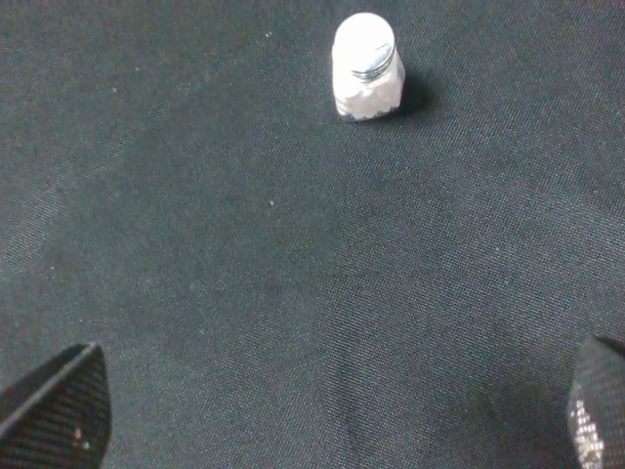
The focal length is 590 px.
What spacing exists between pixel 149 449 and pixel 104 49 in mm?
274

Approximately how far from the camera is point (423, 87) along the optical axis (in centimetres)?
39.2

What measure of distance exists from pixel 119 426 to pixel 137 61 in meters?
0.25

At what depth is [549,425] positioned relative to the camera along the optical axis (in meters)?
0.36

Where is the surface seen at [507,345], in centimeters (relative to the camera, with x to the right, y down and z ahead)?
(12.0, 7.0, 36.9)

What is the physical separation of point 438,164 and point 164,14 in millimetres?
217

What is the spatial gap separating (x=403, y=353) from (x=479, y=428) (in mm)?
63

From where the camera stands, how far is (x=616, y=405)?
0.313 feet

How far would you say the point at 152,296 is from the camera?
0.40 meters

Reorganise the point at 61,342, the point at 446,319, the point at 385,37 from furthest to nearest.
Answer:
the point at 61,342 → the point at 446,319 → the point at 385,37

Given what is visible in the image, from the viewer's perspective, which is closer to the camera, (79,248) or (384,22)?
(384,22)

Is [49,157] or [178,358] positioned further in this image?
[49,157]

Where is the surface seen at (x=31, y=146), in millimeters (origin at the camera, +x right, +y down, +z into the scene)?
(-196, -60, 419)

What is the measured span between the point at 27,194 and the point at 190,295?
0.14 metres

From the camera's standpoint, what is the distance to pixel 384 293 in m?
0.38

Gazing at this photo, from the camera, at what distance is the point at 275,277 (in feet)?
1.27

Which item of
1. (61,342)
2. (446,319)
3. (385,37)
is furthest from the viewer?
(61,342)

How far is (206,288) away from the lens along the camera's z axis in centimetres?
39.3

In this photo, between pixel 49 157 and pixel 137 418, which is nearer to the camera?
pixel 137 418

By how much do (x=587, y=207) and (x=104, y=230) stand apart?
12.34 inches

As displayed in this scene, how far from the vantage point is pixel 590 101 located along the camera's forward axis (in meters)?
0.38

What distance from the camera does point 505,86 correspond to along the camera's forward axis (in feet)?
1.27

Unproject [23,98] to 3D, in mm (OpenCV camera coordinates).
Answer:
(-203, -94, 423)
